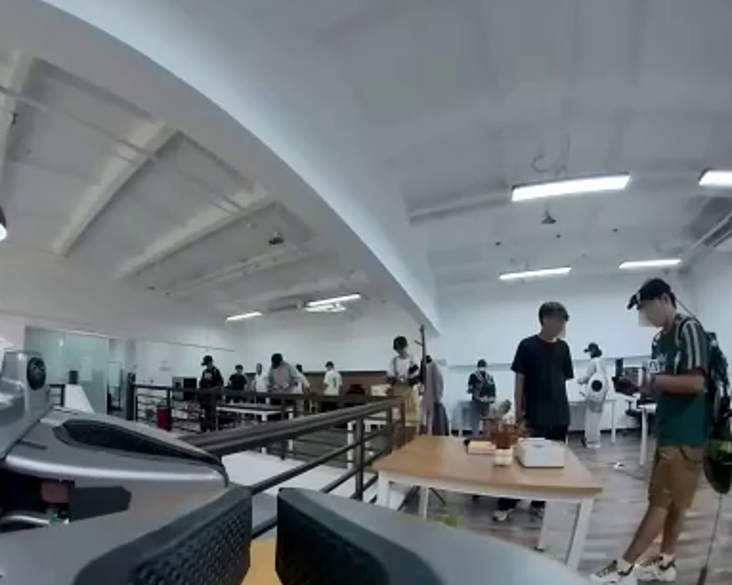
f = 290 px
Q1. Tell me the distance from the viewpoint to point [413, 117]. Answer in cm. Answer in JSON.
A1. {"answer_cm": 288.1}

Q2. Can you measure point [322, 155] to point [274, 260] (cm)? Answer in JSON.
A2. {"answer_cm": 353.3}

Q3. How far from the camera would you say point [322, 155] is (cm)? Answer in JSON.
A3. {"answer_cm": 187.1}

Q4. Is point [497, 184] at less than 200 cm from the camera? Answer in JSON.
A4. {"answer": false}

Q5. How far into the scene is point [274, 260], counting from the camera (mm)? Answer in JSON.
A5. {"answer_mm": 5115}

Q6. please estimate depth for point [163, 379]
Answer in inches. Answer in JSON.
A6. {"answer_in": 180.9}

